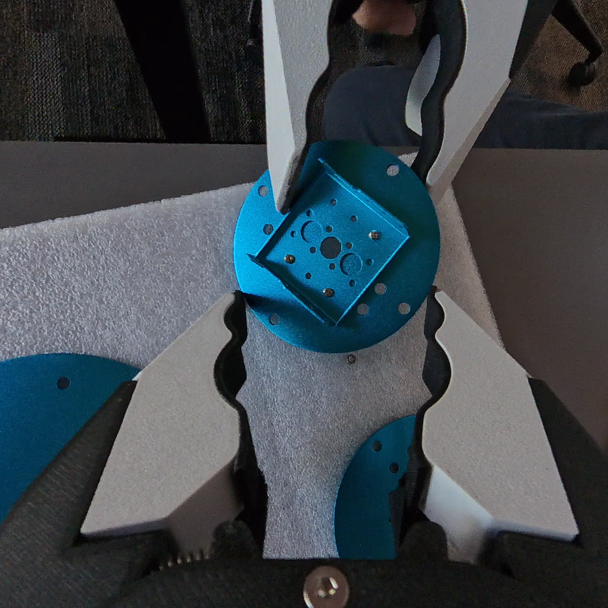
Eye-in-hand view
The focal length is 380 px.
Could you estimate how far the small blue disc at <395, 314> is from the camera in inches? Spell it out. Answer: five inches
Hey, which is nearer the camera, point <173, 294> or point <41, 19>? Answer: point <173, 294>
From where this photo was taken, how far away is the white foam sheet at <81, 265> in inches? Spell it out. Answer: six inches
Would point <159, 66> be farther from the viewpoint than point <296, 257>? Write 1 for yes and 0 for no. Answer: 1
